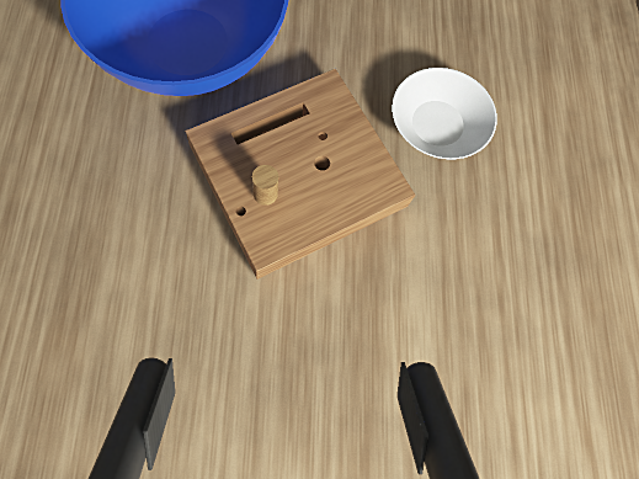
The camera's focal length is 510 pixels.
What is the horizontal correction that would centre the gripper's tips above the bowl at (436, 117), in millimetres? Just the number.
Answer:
247
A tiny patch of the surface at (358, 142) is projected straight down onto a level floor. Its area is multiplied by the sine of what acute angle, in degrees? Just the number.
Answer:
90
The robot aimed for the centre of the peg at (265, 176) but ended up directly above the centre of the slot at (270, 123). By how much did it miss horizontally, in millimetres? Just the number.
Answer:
58
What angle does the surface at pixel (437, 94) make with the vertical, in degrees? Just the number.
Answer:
51
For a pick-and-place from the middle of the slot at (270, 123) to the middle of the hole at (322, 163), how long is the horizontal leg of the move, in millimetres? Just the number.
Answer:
50
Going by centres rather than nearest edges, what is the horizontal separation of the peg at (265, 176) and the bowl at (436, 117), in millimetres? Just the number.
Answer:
155
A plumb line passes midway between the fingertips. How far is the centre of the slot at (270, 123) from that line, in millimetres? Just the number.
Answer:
196
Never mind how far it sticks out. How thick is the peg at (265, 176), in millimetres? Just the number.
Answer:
18
